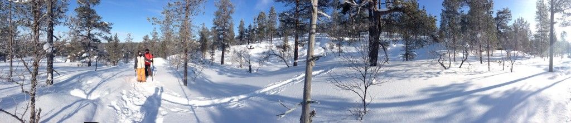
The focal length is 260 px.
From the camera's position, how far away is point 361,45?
7.59 m

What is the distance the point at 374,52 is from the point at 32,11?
11612mm

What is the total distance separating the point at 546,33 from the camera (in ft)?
138

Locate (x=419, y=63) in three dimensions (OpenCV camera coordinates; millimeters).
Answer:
(7067, 118, 13719)

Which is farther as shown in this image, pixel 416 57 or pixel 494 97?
pixel 416 57

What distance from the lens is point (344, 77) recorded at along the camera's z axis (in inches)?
434

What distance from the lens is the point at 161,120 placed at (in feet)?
28.0

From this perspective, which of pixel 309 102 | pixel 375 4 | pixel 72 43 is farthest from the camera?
pixel 375 4

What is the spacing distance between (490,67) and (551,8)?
6.09m

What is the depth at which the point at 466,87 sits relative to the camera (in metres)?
8.31

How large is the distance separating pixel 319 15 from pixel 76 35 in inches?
529

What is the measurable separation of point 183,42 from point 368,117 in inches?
404

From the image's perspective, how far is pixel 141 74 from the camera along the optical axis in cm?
1219

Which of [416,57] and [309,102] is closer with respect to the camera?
[309,102]

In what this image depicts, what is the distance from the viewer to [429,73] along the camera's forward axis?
1049 centimetres

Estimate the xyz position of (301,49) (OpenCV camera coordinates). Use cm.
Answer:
(333, -245, 5431)

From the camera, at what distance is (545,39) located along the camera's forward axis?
43.2 m

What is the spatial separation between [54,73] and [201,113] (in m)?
10.9

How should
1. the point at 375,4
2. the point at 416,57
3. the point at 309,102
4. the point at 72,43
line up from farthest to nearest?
the point at 416,57 > the point at 375,4 > the point at 72,43 > the point at 309,102

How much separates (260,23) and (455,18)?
39996 millimetres

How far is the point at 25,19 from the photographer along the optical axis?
224 inches

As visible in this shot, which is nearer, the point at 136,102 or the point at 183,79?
the point at 136,102

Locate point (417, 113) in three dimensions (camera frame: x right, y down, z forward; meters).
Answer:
(3.50, 1.39, 6.85)
